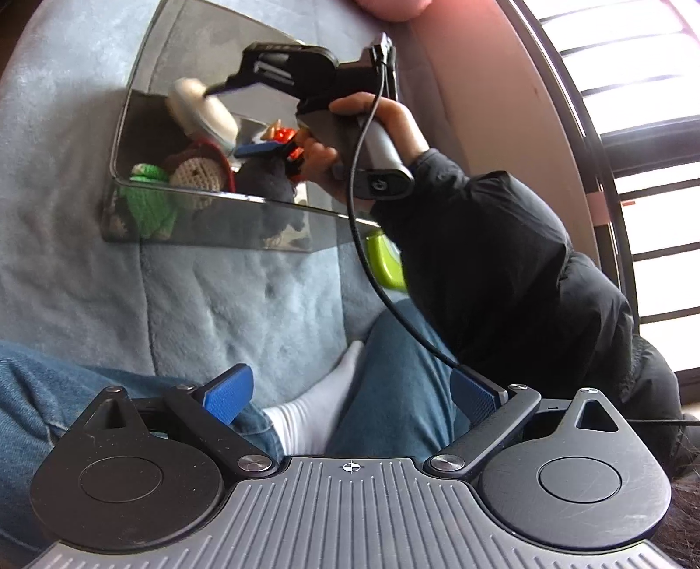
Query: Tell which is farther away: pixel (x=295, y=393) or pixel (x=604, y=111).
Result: pixel (x=604, y=111)
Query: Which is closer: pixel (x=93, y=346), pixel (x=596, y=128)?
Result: pixel (x=93, y=346)
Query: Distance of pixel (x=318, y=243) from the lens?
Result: 0.403 m
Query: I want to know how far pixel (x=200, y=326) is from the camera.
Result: 0.312 m
